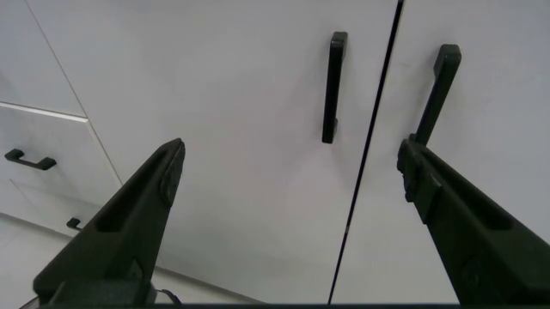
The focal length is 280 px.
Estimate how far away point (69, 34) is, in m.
0.302
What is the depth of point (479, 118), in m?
0.215
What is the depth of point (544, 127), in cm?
20.6
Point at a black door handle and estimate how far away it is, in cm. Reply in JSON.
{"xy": [339, 41], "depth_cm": 17.7}
